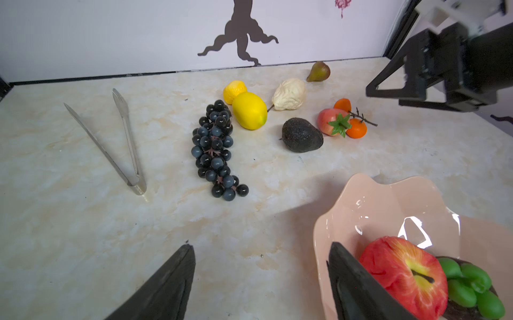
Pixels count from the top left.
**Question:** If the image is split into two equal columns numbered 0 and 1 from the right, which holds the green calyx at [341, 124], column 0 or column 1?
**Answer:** Column 0.

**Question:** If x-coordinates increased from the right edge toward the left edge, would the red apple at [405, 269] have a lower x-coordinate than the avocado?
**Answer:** Yes.

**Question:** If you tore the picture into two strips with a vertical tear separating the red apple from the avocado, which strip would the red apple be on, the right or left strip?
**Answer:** Right.

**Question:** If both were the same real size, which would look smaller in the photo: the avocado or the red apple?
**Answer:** The avocado.

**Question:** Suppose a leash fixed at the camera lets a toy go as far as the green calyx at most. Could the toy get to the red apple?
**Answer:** Yes.

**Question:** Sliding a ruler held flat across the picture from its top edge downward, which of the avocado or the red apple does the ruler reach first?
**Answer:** The avocado.

